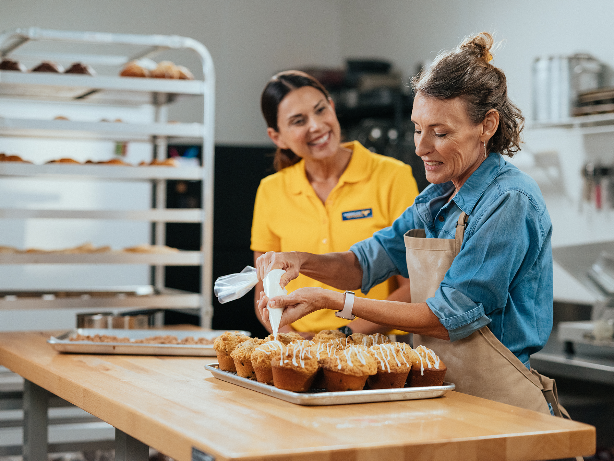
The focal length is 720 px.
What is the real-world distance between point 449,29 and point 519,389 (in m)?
4.07

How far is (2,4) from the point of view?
539 centimetres

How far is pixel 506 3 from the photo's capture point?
186 inches

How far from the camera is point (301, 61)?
254 inches

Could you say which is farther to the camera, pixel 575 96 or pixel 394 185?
pixel 575 96

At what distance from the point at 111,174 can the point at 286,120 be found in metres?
0.88

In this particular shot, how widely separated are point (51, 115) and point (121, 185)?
2.19 feet

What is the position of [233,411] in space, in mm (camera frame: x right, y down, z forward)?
(-142, 352, 1410)

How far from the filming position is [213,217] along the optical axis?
17.9 ft

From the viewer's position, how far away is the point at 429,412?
4.63 ft

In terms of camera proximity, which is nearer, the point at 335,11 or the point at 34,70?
the point at 34,70

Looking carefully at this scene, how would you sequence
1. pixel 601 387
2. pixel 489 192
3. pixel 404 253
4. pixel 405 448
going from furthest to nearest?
pixel 601 387 > pixel 404 253 > pixel 489 192 > pixel 405 448

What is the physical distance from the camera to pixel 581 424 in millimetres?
1387

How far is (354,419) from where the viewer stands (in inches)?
52.6

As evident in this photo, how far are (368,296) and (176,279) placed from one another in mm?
3111

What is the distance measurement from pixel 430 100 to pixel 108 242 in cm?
375

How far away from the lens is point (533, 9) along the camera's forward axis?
4.49 metres

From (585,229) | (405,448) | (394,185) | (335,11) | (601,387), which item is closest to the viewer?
(405,448)

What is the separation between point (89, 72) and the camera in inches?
123

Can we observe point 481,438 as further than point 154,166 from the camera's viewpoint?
No

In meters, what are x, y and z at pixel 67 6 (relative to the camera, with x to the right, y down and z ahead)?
(-1.85, -1.73, 5.58)

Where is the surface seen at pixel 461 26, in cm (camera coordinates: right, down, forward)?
(108, -143, 508)

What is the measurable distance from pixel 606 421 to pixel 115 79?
272 cm
